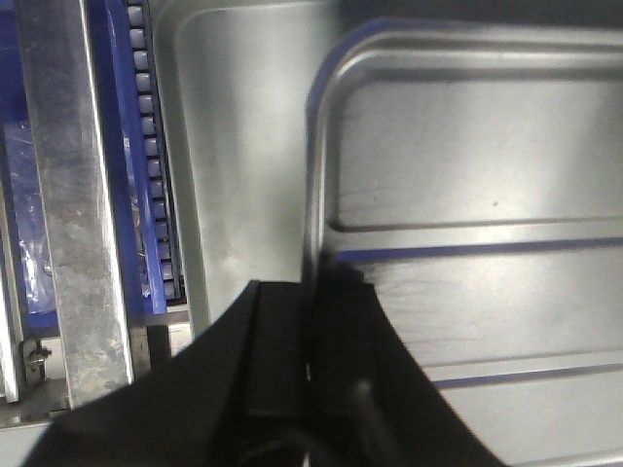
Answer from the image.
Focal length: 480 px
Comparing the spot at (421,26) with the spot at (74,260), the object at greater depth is the spot at (74,260).
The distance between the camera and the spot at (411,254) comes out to 4.7 inches.
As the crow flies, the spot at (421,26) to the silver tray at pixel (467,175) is 1.5 inches.
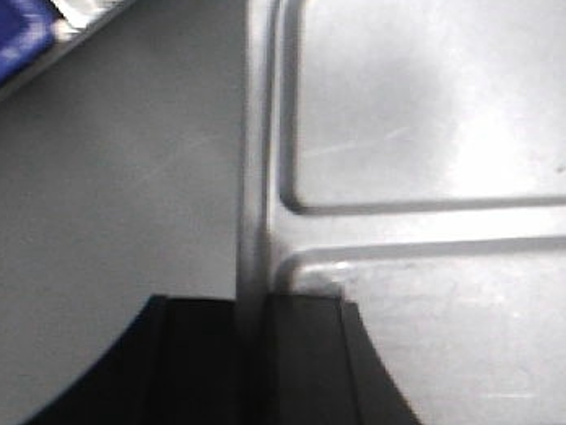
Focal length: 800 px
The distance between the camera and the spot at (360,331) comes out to 4.4 inches.
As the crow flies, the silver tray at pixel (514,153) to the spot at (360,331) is 2.0 inches.
